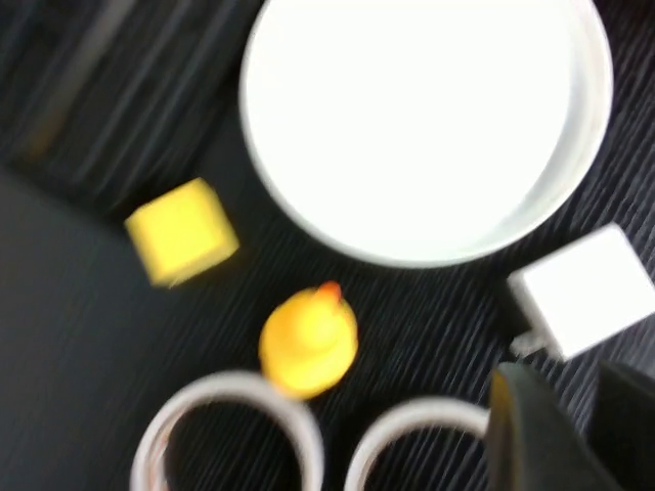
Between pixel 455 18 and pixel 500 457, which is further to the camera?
pixel 455 18

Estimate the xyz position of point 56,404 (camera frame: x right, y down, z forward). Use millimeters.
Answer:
(-149, 84, 348)

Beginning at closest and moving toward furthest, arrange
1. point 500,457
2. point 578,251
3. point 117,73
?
point 500,457 → point 578,251 → point 117,73

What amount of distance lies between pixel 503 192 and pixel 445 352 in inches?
3.67

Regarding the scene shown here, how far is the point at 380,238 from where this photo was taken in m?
0.343

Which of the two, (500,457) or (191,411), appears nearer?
(500,457)

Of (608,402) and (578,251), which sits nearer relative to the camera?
(608,402)

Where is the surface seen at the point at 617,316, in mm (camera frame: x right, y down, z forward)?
(142, 30, 300)

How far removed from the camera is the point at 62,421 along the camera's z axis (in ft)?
1.135

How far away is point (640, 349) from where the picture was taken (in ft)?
1.062

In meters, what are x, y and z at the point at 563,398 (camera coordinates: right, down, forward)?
(0.125, 0.075, 0.325)

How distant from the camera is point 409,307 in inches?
13.28

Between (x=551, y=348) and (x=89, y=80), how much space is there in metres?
0.296

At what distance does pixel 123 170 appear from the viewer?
35.0 centimetres

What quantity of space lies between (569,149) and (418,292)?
11.3 centimetres

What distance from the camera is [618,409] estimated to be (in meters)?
0.102

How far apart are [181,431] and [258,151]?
16.1cm

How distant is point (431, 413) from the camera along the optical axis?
0.312m

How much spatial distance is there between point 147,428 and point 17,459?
75mm

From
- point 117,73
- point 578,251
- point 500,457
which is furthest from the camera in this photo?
point 117,73

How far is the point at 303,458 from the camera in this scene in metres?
0.318

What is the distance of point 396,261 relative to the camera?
1.101 feet

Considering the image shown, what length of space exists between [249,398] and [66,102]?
0.659ft
